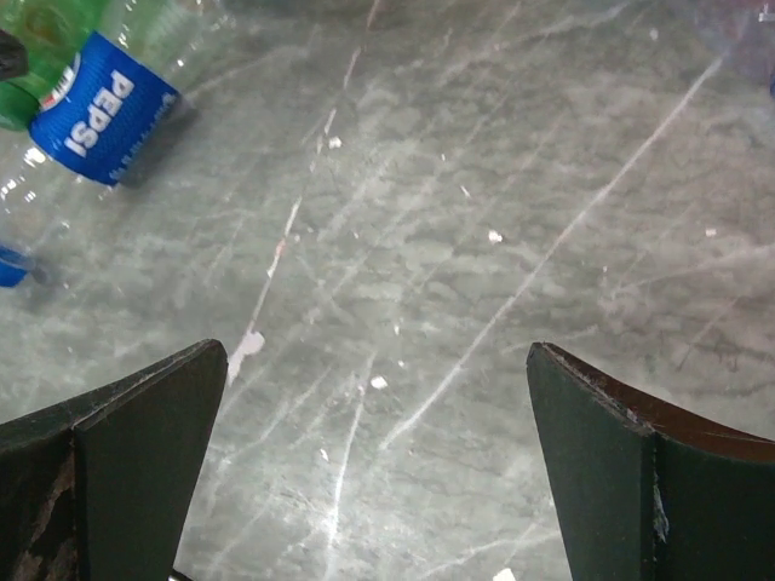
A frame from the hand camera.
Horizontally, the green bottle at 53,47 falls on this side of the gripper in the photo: left
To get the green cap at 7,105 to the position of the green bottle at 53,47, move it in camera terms 12 millimetres right, 45 millimetres up and 24 millimetres forward.
